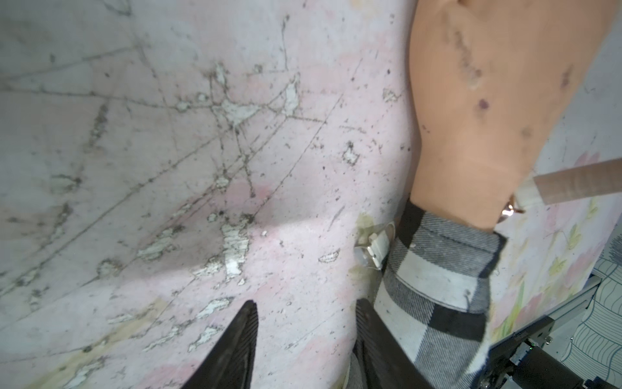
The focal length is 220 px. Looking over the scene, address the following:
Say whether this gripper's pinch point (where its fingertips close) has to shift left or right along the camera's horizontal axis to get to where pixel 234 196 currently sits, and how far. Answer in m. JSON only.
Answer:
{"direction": "left", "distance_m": 0.036}

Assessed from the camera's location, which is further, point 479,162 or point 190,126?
point 479,162

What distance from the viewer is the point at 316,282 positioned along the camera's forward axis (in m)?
0.14

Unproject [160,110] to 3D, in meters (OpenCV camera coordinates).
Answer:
(-0.057, -0.029, 0.085)

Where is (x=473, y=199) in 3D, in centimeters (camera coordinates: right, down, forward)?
(8.9, 0.5, 11.7)

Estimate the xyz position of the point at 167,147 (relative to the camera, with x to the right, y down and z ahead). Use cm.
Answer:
(-5.8, -1.7, 9.0)

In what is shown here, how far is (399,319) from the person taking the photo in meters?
0.14

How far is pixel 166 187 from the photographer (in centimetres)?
9.4

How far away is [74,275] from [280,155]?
9.9 cm

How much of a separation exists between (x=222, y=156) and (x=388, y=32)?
102 mm

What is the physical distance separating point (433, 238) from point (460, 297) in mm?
34

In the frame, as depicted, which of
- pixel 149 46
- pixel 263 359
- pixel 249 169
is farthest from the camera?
pixel 263 359

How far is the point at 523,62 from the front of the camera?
0.10 m

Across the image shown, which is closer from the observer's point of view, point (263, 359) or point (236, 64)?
point (236, 64)

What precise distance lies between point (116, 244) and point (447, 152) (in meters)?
0.16

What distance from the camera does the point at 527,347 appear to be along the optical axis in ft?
1.07

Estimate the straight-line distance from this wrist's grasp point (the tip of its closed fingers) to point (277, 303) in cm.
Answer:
4.9

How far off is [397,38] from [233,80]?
8.8cm

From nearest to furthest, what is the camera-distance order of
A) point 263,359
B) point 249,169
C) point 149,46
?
1. point 149,46
2. point 249,169
3. point 263,359

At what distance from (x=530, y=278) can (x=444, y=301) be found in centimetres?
29.1

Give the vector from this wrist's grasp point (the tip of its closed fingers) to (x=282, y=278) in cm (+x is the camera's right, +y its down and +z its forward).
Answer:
(-1.5, 0.0, 3.8)

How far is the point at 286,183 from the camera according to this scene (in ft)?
0.38

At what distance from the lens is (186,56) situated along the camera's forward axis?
0.273 ft

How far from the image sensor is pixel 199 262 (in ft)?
0.36

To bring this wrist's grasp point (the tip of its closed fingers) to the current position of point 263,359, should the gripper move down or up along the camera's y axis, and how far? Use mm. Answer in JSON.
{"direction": "down", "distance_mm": 57}

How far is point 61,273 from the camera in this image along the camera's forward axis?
0.09 meters
